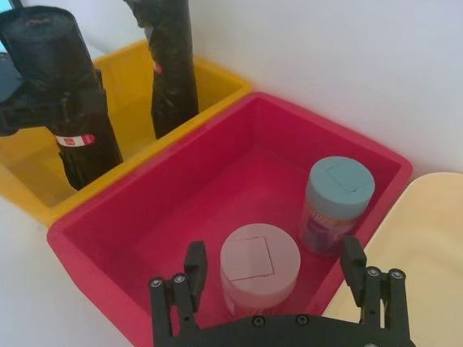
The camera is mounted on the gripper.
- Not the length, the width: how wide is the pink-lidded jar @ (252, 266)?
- 47 millimetres
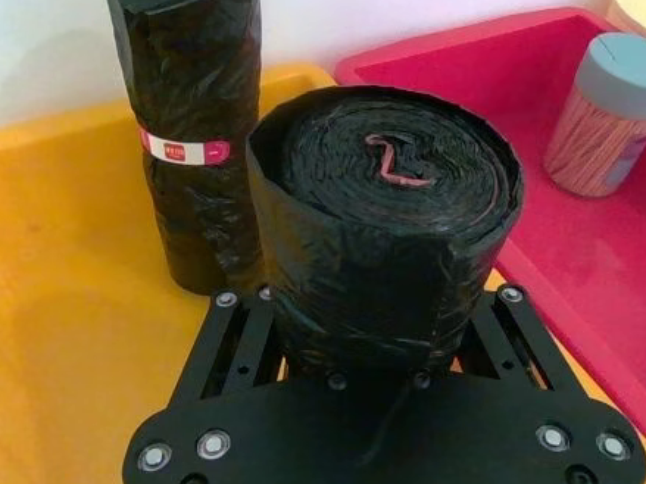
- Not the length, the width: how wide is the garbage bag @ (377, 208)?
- 46 millimetres
